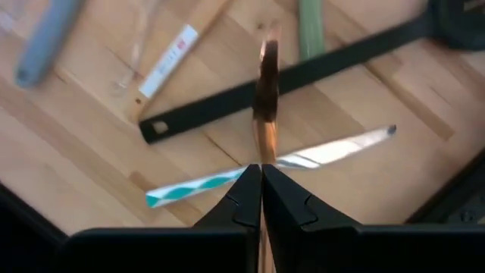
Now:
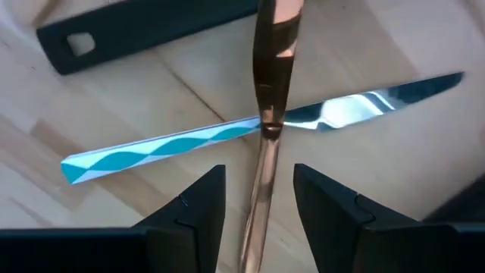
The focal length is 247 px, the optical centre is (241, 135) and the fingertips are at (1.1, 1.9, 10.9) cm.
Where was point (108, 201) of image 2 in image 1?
[170, 219]
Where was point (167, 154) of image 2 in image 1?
[207, 187]
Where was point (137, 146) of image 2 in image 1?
[189, 183]
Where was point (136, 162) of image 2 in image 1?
[188, 193]
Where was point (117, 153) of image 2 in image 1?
[177, 188]
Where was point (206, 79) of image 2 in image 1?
[228, 141]
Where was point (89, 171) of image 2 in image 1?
[161, 199]
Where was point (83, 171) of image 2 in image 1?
[158, 200]
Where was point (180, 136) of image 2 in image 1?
[214, 176]
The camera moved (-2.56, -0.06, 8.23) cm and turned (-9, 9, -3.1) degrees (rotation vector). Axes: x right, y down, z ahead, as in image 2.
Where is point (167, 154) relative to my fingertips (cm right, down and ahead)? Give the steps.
In image 1: (207, 187)
Lens distortion: small
Corrected for the turn = (207, 187) rotated by (9, -9, 3.1) degrees = (166, 146)
Shift in y = 146 − 154 = -8 px, too small to triangulate
Depth by eye ≈ 13.3 cm
Right of the camera = (x − centre x) × depth ÷ focal length = (167 − 241) × 13.3 ÷ 247 = -4.0 cm
Down from the camera = (y − centre y) × depth ÷ focal length = (154 − 135) × 13.3 ÷ 247 = 1.0 cm
From the fingertips = (right, down, depth) − fingertips = (-4.0, 1.0, 13.3) − (1.1, 1.9, 10.9) = (-5.1, -0.9, 2.4) cm
Between the fingers? no
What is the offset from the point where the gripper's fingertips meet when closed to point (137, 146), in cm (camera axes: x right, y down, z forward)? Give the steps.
In image 1: (189, 183)
Lens distortion: small
Corrected for the turn = (189, 183) rotated by (9, -9, 3.1) degrees = (146, 141)
Shift in x = 146 − 137 = 9 px, too small to triangulate
Depth by eye ≈ 13.1 cm
Right of the camera = (x − centre x) × depth ÷ focal length = (137 − 241) × 13.1 ÷ 247 = -5.5 cm
Down from the camera = (y − centre y) × depth ÷ focal length = (146 − 135) × 13.1 ÷ 247 = 0.6 cm
From the fingertips = (right, down, depth) − fingertips = (-5.5, 0.6, 13.1) − (1.1, 1.9, 10.9) = (-6.6, -1.3, 2.2) cm
Between the fingers? no
